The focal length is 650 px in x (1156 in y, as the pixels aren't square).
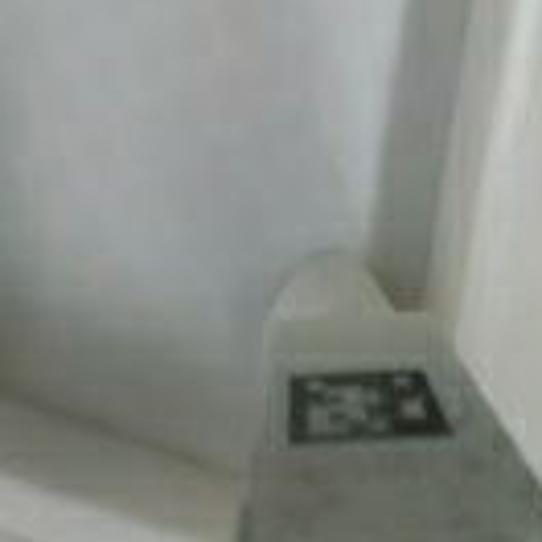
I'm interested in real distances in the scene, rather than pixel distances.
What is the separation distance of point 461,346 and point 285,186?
44mm

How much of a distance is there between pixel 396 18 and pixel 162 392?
0.07 metres

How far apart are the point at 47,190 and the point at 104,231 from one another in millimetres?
12

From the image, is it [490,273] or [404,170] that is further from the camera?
[404,170]

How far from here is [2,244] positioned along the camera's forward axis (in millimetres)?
144

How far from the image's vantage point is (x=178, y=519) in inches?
5.07

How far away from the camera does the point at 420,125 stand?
145 millimetres

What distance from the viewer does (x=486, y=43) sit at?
0.423 feet

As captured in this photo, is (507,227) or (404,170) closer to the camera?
(507,227)

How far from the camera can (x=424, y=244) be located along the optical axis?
0.482 feet

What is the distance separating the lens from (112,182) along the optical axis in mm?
144

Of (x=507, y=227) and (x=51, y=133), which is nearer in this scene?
(x=507, y=227)

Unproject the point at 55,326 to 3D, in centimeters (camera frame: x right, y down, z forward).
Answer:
(-4.6, 0.7, 14.6)

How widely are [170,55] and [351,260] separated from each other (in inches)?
1.82

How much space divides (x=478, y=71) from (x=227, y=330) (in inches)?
2.47

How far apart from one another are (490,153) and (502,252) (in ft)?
0.04

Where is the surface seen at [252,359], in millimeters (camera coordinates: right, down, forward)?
(-4, 11, 148)

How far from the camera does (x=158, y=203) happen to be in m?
0.14

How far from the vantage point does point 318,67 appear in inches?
5.63

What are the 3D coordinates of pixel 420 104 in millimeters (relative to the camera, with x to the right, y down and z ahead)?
(34, -21, 144)

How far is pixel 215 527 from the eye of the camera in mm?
130
